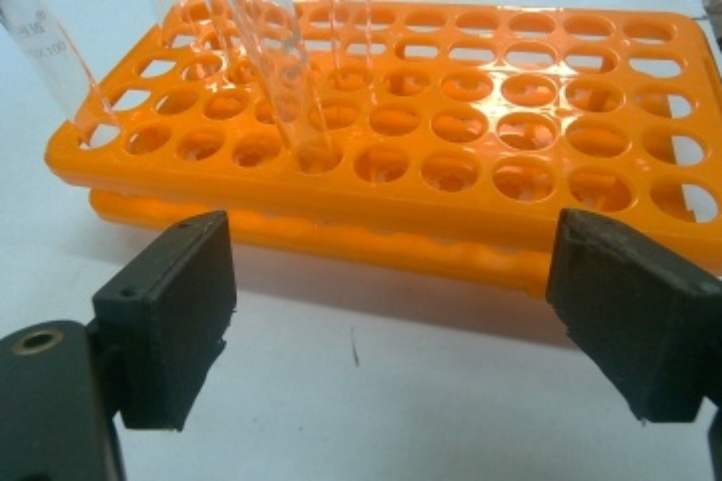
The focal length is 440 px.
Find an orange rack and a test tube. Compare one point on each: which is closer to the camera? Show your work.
Orange rack: at (510, 115), depth ≈ 15.1 cm
Test tube: at (31, 25), depth ≈ 12.9 cm
Depths: 12.9 < 15.1
Closer: test tube
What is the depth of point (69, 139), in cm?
16.8
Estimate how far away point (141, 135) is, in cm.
16.8
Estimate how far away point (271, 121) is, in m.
0.168
